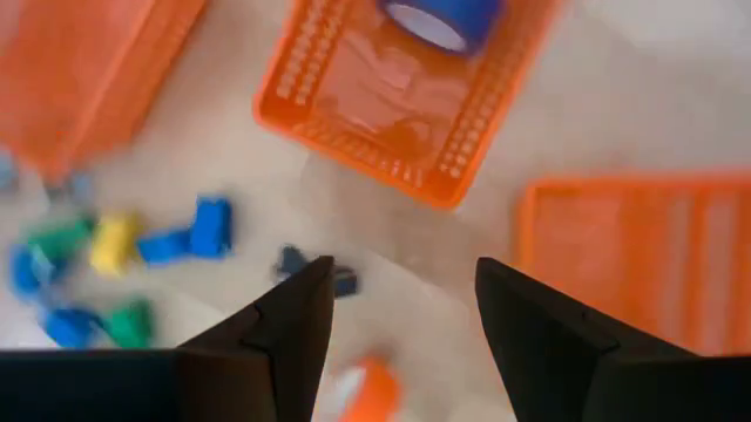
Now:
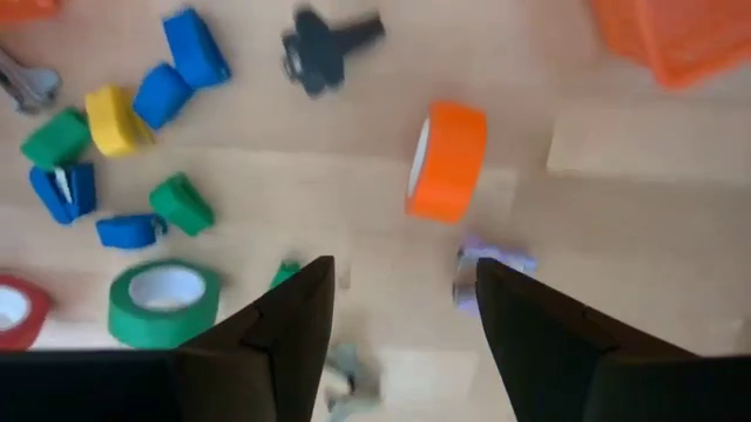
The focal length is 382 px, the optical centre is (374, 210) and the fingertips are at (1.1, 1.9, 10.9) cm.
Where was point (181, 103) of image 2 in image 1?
[176, 263]
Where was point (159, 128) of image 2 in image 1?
[150, 269]
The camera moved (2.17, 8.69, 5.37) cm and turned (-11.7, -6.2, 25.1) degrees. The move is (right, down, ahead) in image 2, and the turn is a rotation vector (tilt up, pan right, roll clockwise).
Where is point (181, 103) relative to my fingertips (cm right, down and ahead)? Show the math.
Same point in image 1: (176, 263)
Lens distortion: small
Corrected for the turn = (176, 263) rotated by (11.7, 6.2, -25.1) degrees = (251, 251)
Shift in y = 251 − 103 = 148 px
Pixels from centre = 251 − 210 = 41 px
Depth = (focal length × move down − pixels from centre × move ahead) / shift = (382 × 8.69 − 41 × 5.37) / 148 = (3319.58 − 220.17) / 148 = 3099.41 / 148 = 20.9 cm
Right of the camera = (x − centre x) × depth / focal length = (181 − 374) × 20.9 / 382 = -10.6 cm
Down from the camera = (y − centre y) × depth / focal length = (103 − 210) × 20.9 / 382 = -5.9 cm
From the fingertips = (right, down, depth) − fingertips = (-10.6, -5.9, 20.9) − (1.1, 1.9, 10.9) = (-11.7, -7.8, 10.0) cm
If I closed now, would that point be between the fingertips? no
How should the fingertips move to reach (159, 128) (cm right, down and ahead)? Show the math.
Same point in image 1: (150, 269)
Lens distortion: small
Corrected for the turn = (150, 269) rotated by (11.7, 6.2, -25.1) degrees = (233, 265)
Shift in y = 265 − 128 = 137 px
Pixels from centre = 265 − 210 = 55 px
Depth = (focal length × move down − pixels from centre × move ahead) / shift = (382 × 8.69 − 55 × 5.37) / 137 = (3319.58 − 295.35) / 137 = 3024.23 / 137 = 22.1 cm
Right of the camera = (x − centre x) × depth / focal length = (159 − 374) × 22.1 / 382 = -12.4 cm
Down from the camera = (y − centre y) × depth / focal length = (128 − 210) × 22.1 / 382 = -4.7 cm
From the fingertips = (right, down, depth) − fingertips = (-12.4, -4.7, 22.1) − (1.1, 1.9, 10.9) = (-13.5, -6.6, 11.2) cm
If I closed now, would that point be between the fingertips? no
